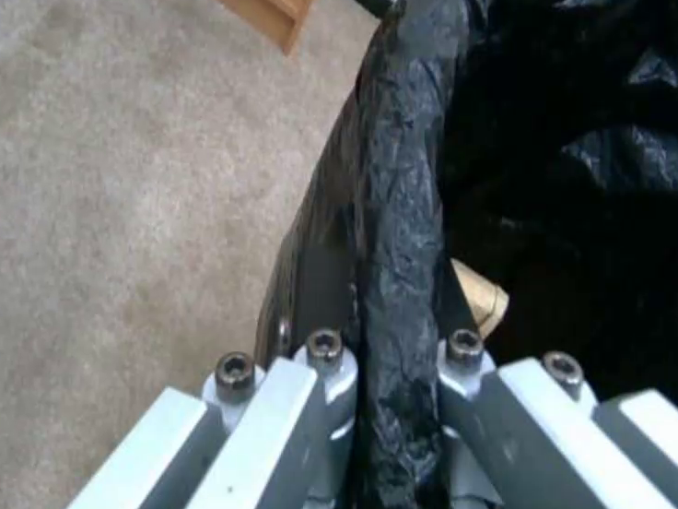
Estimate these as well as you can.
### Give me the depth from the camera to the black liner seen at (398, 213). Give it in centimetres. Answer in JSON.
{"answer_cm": 9}

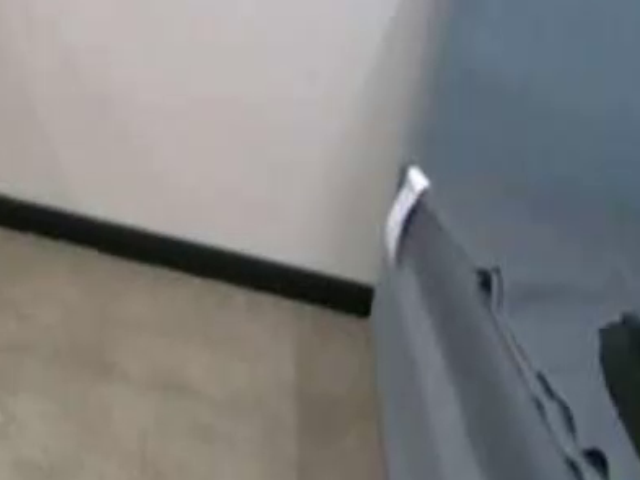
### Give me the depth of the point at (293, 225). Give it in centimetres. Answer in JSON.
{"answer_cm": 147}

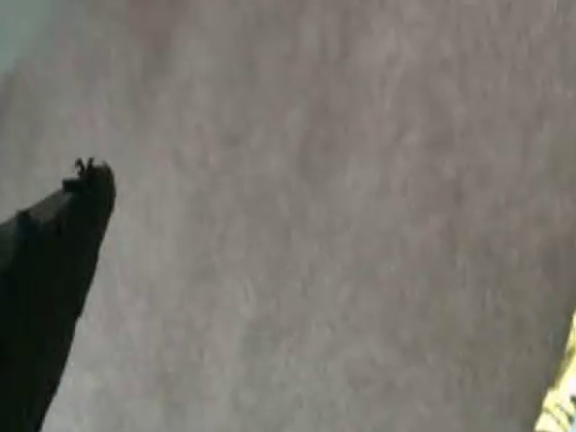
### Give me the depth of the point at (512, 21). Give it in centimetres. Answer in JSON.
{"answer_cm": 29}

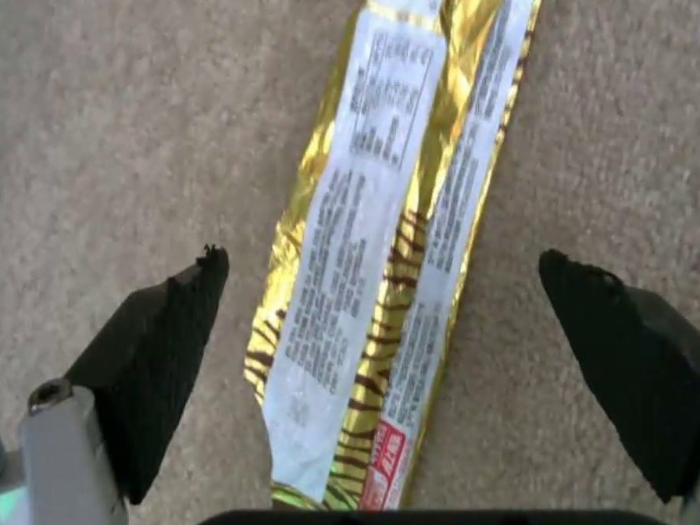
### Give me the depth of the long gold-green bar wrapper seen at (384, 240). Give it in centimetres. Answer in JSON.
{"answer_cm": 13}

